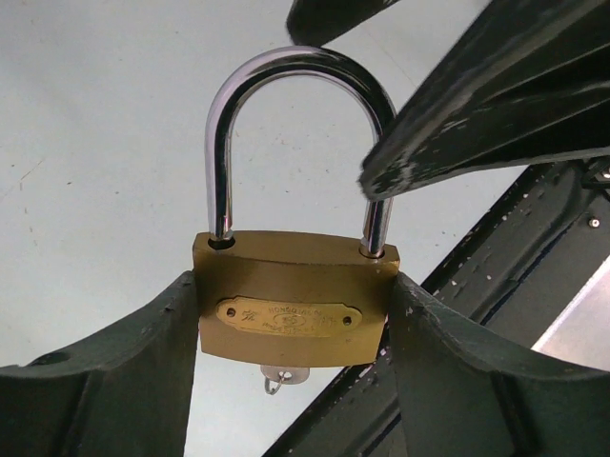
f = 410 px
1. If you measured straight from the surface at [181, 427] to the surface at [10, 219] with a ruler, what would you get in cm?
~30.2 cm
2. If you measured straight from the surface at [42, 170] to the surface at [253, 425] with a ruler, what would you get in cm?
~28.0 cm
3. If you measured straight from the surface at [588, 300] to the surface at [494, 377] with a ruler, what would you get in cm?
~45.6 cm
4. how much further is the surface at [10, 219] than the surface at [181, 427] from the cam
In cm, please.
~21.7 cm
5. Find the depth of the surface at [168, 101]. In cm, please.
~34.1 cm
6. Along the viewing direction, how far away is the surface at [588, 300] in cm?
~42.7 cm
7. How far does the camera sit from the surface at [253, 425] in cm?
~36.9 cm
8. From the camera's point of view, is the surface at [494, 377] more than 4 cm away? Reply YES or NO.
YES
